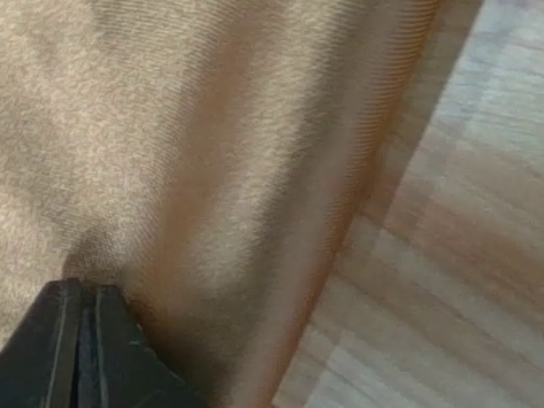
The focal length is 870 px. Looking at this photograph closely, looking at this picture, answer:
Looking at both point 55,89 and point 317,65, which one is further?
point 55,89

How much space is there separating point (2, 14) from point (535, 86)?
0.284ft

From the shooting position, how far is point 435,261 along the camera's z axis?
12.9 cm

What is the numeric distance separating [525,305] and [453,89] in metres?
0.031

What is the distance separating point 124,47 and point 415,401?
0.231 feet

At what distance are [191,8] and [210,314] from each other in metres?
0.049

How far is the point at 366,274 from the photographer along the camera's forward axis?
5.29 inches

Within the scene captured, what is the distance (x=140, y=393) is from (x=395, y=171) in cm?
5.1

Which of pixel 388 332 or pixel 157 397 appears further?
pixel 388 332

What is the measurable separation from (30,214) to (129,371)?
64 mm

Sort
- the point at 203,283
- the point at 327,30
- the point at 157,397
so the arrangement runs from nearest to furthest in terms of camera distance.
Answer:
the point at 157,397 → the point at 327,30 → the point at 203,283

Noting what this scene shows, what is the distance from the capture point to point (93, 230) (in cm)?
15.0

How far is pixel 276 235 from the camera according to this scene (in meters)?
0.132

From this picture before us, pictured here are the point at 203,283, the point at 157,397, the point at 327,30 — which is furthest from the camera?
the point at 203,283

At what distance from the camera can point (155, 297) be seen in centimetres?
14.6

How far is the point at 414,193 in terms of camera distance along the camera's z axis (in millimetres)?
127

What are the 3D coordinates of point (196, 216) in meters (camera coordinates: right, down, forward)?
(-0.012, 0.002, 0.138)

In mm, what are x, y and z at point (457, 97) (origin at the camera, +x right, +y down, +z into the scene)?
(23, -14, 120)

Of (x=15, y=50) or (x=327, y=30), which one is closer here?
(x=327, y=30)

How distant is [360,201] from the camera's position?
0.131m

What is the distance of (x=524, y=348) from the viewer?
127 mm

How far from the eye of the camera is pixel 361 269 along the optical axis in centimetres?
13.5

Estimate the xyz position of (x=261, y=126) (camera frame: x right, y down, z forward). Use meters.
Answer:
(-0.002, -0.011, 0.128)
